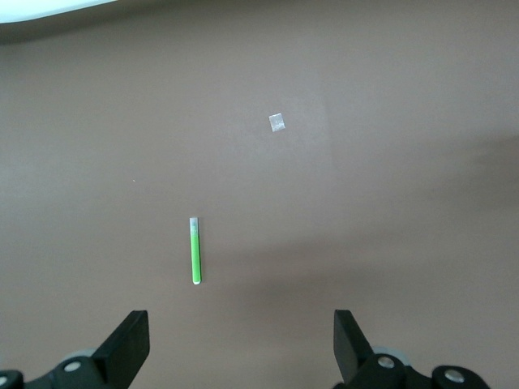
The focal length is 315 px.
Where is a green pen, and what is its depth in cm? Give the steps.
Location: (195, 251)
Opposite edges: (194, 217), (196, 284)
Size in the image = √((196 - 194)² + (284 - 217)²) = 67 px
Real size ≈ 13.2 cm
Distance from the camera = focal length × real size / size in the image = 315 × 13.2 / 67 = 62.1 cm
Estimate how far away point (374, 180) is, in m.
0.575
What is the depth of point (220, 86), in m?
0.590
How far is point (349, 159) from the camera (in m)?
0.577
